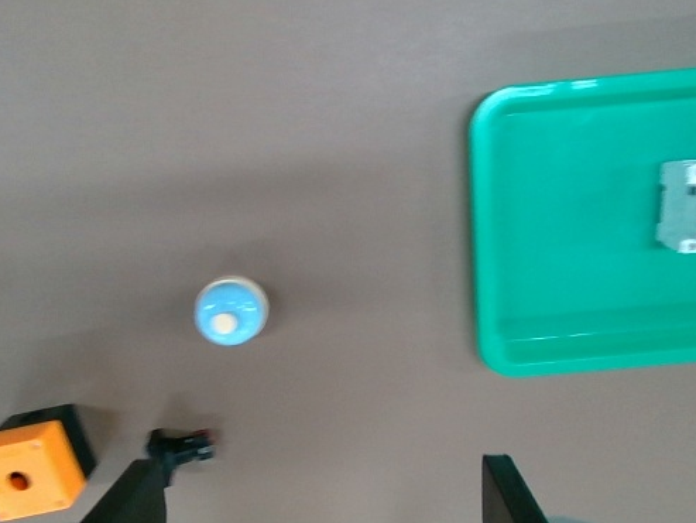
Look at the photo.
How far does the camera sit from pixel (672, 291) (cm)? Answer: Approx. 51.8 cm
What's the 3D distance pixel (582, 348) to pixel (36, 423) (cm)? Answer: Approx. 53.7 cm
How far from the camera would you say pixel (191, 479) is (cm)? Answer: Approx. 58.5 cm
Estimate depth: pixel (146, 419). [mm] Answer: Approx. 565 mm
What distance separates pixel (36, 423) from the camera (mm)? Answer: Approx. 534 mm
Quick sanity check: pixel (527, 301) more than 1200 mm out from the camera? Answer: No
